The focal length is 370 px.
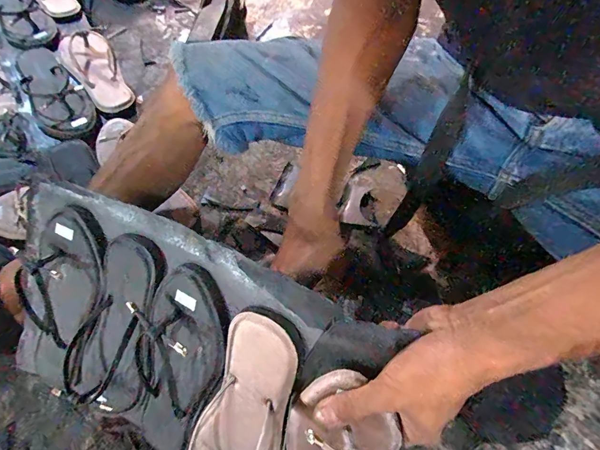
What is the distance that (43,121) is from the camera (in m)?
0.580

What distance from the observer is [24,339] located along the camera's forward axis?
447 mm

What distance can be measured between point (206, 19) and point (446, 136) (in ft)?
1.896

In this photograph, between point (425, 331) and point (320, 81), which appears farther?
point (320, 81)

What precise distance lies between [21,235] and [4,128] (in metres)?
0.226

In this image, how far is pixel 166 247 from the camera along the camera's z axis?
353 mm

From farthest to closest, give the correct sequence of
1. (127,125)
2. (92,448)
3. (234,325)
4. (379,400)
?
1. (127,125)
2. (92,448)
3. (234,325)
4. (379,400)

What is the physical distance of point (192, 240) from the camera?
1.119 feet

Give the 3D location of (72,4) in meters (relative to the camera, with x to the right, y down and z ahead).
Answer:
(-0.477, -0.462, 0.725)

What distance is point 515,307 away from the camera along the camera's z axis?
0.854 ft

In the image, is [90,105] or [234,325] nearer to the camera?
[234,325]

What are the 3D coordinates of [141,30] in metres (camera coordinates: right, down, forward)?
(-0.371, -0.453, 0.821)

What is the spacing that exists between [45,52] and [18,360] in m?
0.551

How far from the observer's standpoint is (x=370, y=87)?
36.8 centimetres

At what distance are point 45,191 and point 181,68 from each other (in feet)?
0.714

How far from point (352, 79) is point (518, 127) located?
17.6 centimetres

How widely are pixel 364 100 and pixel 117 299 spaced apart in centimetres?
32.8

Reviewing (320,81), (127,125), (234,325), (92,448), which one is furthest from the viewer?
(127,125)

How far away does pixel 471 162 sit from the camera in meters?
0.409

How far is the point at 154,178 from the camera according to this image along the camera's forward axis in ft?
1.611

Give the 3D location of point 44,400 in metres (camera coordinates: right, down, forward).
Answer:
(-0.331, 0.228, 0.445)

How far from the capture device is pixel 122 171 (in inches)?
18.30

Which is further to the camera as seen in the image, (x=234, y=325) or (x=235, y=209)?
(x=235, y=209)
